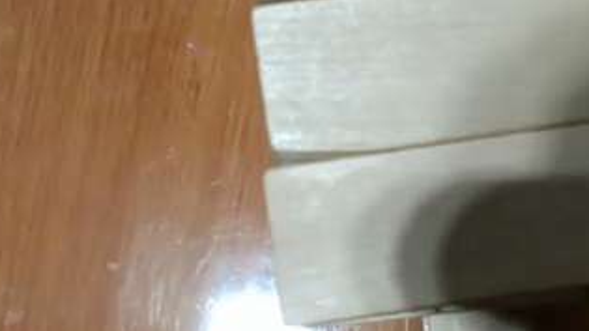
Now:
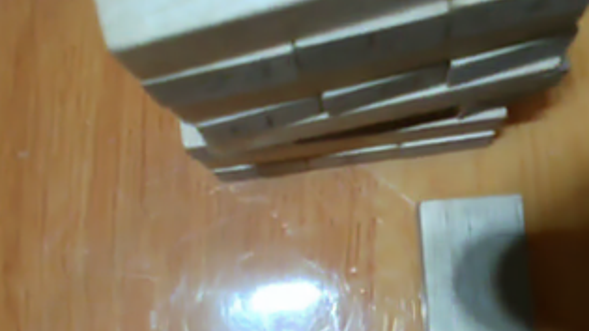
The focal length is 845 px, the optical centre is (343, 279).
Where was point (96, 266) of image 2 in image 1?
out of view
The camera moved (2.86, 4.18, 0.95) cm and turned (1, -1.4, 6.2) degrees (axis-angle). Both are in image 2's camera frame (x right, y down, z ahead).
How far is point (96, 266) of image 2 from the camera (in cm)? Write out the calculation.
Match in image 1: out of view, so can't triangulate
Estimated depth ≈ 23.4 cm
